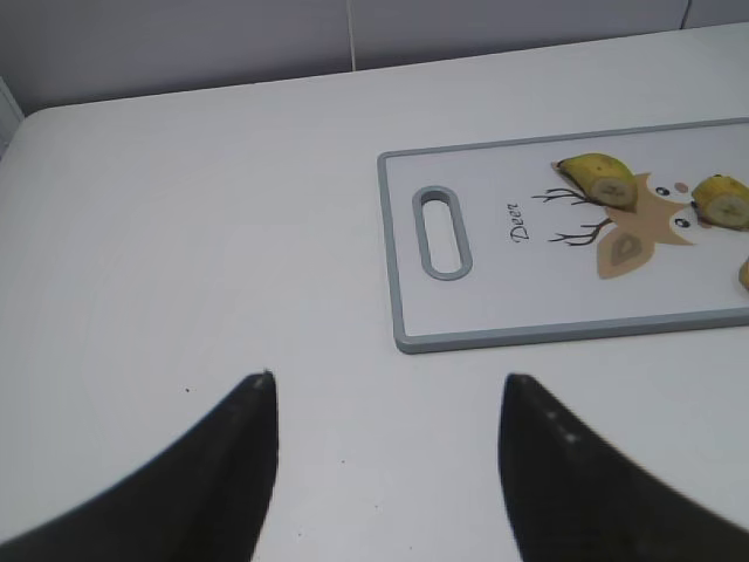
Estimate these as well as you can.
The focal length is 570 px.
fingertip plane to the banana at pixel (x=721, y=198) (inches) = 13.4
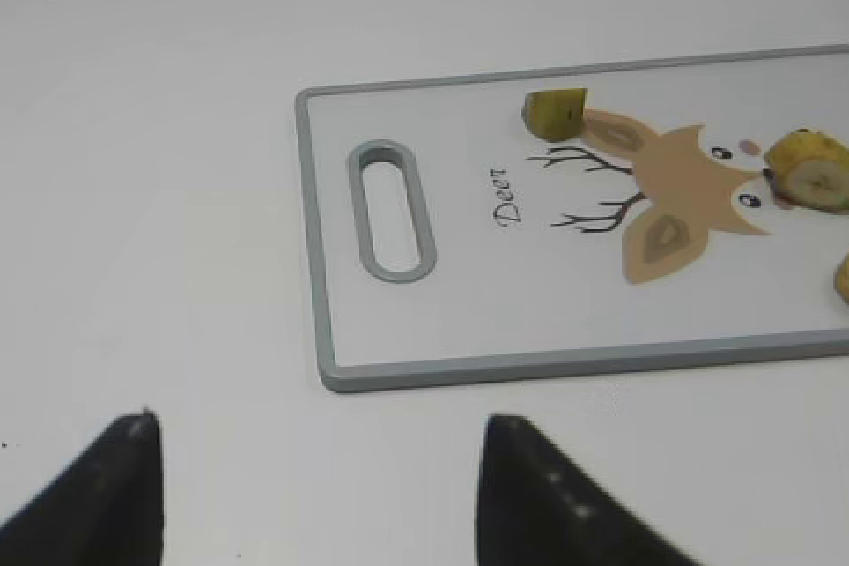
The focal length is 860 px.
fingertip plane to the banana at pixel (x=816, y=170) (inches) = 13.3
